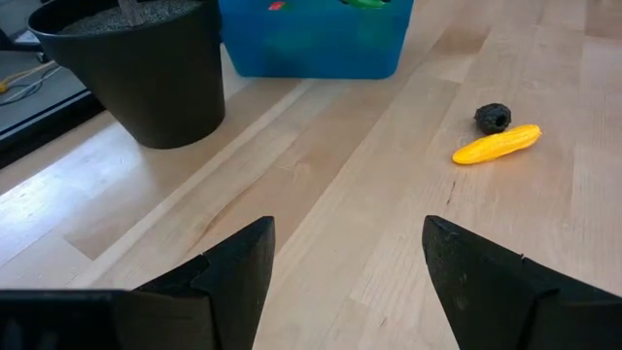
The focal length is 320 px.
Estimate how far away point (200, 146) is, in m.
0.253
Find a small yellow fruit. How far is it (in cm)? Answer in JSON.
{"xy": [498, 145], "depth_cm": 21.4}
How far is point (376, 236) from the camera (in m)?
0.185
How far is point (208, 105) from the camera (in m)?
0.251
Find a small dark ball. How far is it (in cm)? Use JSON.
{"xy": [493, 115], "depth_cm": 22.9}
